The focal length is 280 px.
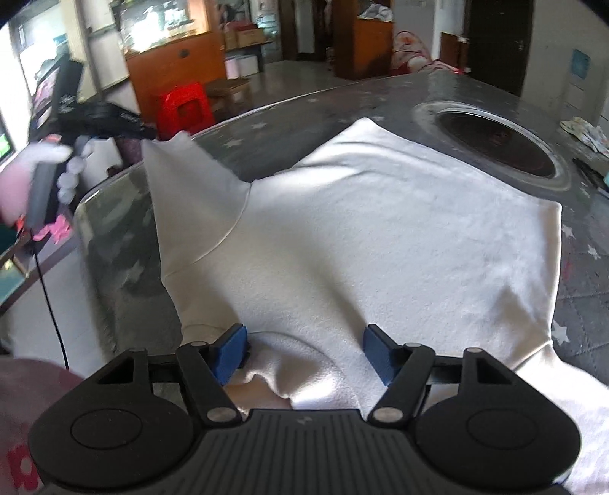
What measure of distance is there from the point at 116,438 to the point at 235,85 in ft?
6.946

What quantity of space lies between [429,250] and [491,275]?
2.18 inches

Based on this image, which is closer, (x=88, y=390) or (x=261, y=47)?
(x=88, y=390)

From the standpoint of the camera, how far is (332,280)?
7.53 inches

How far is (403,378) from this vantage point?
70 millimetres

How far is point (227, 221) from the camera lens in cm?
22.7

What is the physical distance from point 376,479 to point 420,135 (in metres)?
0.419

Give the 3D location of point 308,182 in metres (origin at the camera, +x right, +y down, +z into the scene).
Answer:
(0.004, -0.078, 0.265)

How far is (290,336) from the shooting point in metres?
0.149

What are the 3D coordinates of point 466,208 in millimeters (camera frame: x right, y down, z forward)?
(157, -53, 238)

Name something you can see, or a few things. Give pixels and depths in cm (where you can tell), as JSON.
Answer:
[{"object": "white long-sleeved garment", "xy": [362, 229], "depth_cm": 22.4}, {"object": "sleeve", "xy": [183, 179]}, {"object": "grey star-patterned table", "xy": [582, 305]}, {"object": "crumpled cloth", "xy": [582, 133]}]

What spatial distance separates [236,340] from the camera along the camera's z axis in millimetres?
117

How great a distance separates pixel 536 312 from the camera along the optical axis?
15.7cm

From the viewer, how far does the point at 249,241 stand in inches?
8.48

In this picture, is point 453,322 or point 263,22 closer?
point 453,322

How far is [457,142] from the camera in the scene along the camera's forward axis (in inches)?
13.73

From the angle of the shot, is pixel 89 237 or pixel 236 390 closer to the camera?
pixel 236 390

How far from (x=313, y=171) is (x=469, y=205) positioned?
0.161 meters
